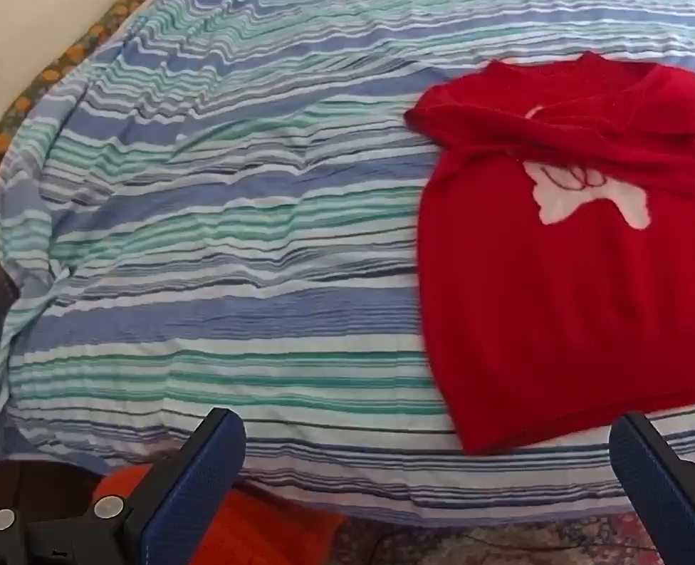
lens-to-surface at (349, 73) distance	63.3cm
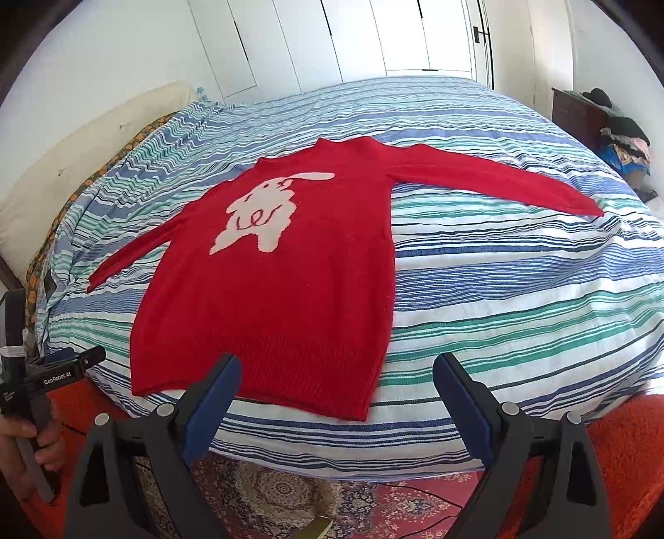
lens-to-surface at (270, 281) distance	24.3cm
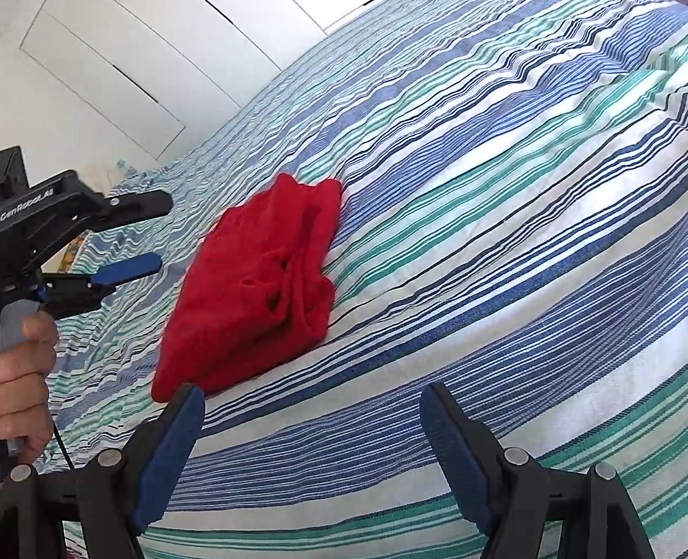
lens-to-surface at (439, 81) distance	33.3cm
